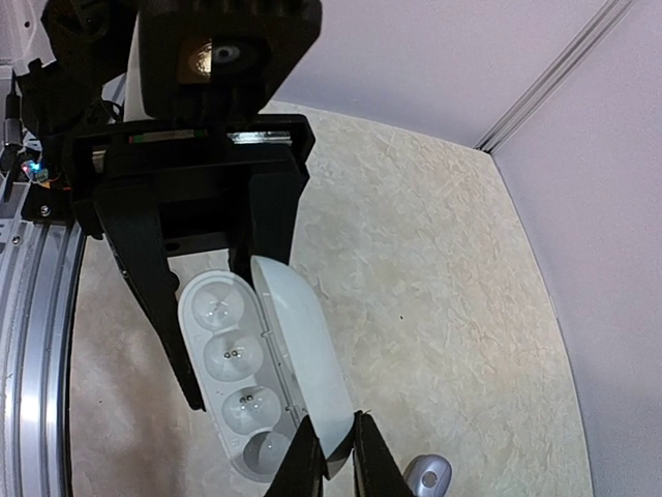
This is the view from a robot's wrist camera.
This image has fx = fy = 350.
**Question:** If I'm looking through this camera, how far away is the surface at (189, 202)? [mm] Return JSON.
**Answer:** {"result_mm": 140}

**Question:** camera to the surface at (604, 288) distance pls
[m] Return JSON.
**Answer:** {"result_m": 0.470}

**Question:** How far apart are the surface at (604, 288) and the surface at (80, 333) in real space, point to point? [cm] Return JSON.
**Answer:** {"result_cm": 72.6}

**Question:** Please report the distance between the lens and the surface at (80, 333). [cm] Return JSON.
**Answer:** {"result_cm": 26.7}

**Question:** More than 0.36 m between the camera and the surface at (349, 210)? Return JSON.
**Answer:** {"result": true}

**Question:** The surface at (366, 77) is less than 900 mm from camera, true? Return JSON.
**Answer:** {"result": true}

